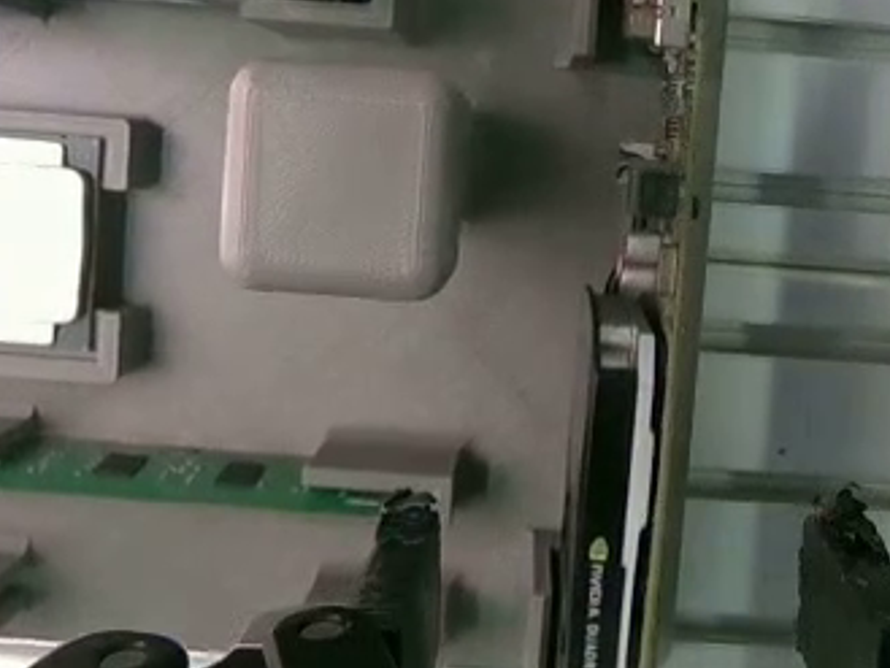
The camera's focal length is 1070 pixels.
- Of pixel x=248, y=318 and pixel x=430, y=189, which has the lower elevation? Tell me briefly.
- Pixel x=248, y=318 is lower.
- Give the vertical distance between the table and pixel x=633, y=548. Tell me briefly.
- It's 7.8cm up.
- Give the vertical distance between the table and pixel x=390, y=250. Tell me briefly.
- It's 14.3cm up.
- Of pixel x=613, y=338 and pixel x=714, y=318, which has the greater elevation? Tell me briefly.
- It's pixel x=613, y=338.
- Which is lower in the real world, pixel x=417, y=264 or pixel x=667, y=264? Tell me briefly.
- It's pixel x=667, y=264.
